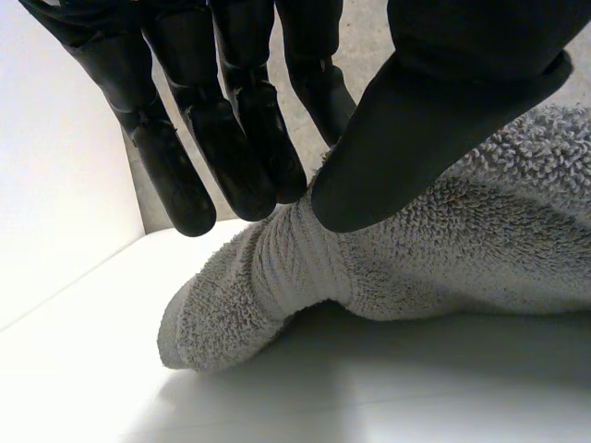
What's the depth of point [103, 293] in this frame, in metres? 0.40 m.
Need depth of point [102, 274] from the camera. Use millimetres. 464 mm from the camera.
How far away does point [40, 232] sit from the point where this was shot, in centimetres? Maybe 41 cm.
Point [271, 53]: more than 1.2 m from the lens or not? no
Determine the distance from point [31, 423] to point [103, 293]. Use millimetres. Best guess: 209 mm.
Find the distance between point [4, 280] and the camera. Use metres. Its depth is about 0.35 m.
